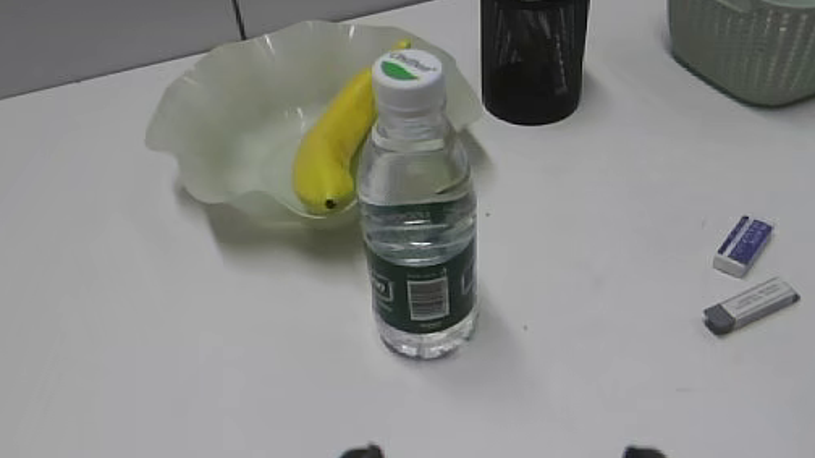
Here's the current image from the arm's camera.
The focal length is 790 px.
1. A hand sweeping in sideways from the left side of the frame would come level with which one first, the bottle at pixel 414,190 or the blue-and-white eraser? Answer in JSON.
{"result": "the bottle"}
2. To switch this shot from landscape to portrait, suppose you rotate it a quarter turn to the right, clockwise. Would the blue-and-white eraser then sit above or below the bottle at pixel 414,190? Answer in JSON.
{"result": "below"}
